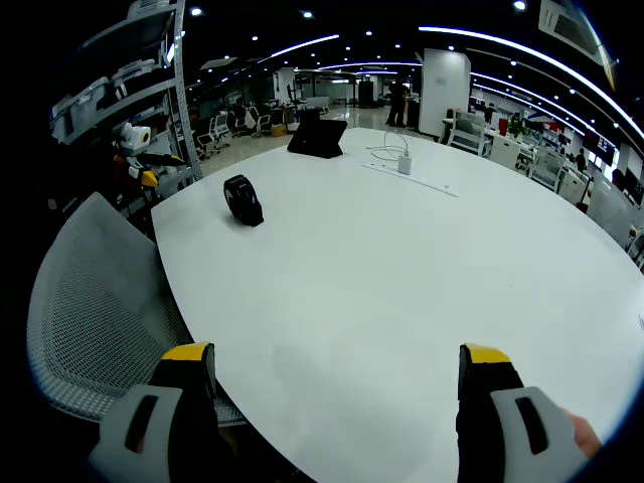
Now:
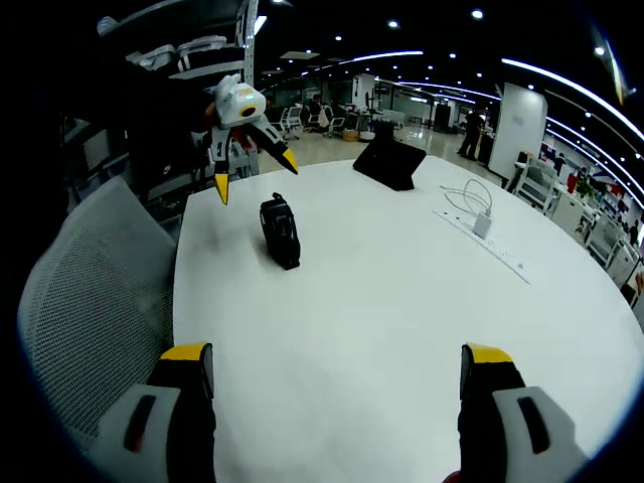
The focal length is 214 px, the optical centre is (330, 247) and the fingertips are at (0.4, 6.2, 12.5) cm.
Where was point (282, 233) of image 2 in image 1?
[245, 197]
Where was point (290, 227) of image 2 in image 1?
[251, 192]
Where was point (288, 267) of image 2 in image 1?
[255, 224]
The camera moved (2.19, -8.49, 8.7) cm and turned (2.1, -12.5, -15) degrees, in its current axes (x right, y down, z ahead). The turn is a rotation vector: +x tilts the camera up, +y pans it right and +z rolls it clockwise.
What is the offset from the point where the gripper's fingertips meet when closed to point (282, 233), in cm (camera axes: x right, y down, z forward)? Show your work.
Same point in image 1: (245, 197)
Lens distortion: too large to triangulate
Depth ≈ 30.2 cm
Right of the camera = (x - centre x) · depth / focal length = (282 - 330) · 30.2 / 214 = -6.8 cm
Down from the camera = (y - centre y) · depth / focal length = (233 - 247) · 30.2 / 214 = -2.0 cm
From the fingertips = (right, down, depth) - fingertips = (-6.8, -2.0, 30.2) - (0.4, 6.2, 12.5) = (-7.2, -8.2, 17.7) cm
If I closed now, would that point be between the fingertips? no
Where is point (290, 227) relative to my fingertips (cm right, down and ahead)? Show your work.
Same point in image 1: (251, 192)
Lens distortion: too large to triangulate
Depth ≈ 30.6 cm
Right of the camera = (x - centre x) · depth / focal length = (290 - 330) · 30.6 / 214 = -5.7 cm
Down from the camera = (y - centre y) · depth / focal length = (227 - 247) · 30.6 / 214 = -2.9 cm
From the fingertips = (right, down, depth) - fingertips = (-5.7, -2.9, 30.6) - (0.4, 6.2, 12.5) = (-6.1, -9.1, 18.1) cm
If I closed now, would that point be between the fingertips? no
